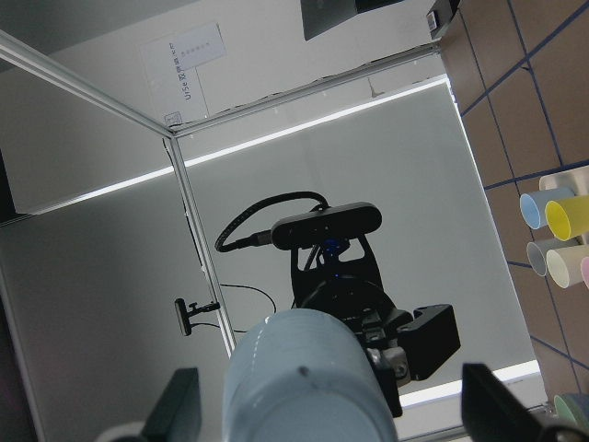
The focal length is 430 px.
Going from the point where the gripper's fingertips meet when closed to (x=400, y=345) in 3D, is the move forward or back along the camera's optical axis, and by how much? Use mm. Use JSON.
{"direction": "forward", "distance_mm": 73}

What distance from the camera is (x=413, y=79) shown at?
97.24 inches

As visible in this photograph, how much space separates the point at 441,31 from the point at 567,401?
3.492 ft

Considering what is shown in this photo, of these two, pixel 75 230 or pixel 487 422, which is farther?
pixel 75 230

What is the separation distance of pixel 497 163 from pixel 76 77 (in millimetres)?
1073

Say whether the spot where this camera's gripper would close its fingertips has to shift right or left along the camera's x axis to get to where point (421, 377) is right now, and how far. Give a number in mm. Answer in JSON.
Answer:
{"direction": "right", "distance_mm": 58}

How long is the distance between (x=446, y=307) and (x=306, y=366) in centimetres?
13.3

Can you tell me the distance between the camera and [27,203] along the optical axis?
9.011 feet

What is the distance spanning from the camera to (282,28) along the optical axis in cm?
264.3

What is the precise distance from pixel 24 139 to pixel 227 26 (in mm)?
1497

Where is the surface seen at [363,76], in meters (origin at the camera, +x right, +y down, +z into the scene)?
(0.218, -0.466, 1.384)

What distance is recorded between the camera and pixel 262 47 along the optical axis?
2658 millimetres

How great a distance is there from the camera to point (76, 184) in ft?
8.874

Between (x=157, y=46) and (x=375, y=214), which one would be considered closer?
(x=375, y=214)

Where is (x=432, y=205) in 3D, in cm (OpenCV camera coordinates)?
(78.1, -8.8, 246.5)

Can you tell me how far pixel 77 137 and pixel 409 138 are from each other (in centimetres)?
205.3

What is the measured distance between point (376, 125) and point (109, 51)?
1.790 m

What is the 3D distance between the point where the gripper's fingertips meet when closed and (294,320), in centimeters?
6.1

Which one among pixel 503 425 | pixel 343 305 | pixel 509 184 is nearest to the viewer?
pixel 503 425

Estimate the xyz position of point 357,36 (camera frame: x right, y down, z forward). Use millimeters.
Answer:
(369, -1115, 2583)

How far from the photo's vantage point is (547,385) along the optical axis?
129.8cm

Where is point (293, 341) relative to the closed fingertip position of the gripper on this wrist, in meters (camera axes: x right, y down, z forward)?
(-0.013, -0.003, 0.036)

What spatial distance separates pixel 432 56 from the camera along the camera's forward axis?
1.390 meters

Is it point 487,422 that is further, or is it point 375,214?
point 375,214

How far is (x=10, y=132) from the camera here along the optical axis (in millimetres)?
2763

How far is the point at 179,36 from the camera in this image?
8.942ft

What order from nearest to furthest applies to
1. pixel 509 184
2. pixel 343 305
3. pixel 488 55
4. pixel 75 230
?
1. pixel 343 305
2. pixel 488 55
3. pixel 509 184
4. pixel 75 230
